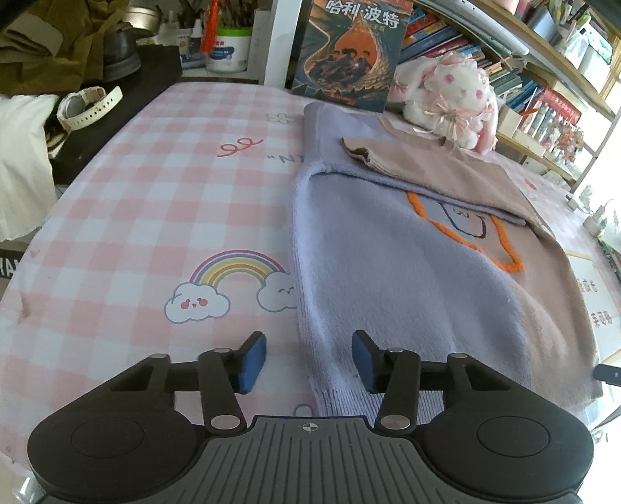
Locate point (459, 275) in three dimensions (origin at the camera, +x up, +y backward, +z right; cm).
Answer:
(-0.6, -21.5, 12.1)

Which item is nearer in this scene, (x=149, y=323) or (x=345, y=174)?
(x=149, y=323)

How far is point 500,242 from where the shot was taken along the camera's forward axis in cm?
28.1

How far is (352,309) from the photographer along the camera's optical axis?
0.602 feet

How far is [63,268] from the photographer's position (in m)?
0.157

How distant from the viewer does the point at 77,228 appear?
0.592ft

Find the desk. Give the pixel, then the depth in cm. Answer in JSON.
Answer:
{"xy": [136, 201], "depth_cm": 21.1}

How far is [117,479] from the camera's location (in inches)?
1.38

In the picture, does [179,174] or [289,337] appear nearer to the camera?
[289,337]

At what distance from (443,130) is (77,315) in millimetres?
565

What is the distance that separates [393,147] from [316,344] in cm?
27.5

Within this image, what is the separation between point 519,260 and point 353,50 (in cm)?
40.0

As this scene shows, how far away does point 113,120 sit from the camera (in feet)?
0.851

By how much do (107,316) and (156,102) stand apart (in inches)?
14.07

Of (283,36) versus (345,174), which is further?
(283,36)

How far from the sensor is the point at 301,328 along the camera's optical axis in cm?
16.6

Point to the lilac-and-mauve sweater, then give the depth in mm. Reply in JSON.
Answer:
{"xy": [407, 271], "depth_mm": 212}

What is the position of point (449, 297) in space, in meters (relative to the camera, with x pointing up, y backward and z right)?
(-0.023, -0.205, 0.106)

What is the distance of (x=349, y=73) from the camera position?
0.401 m
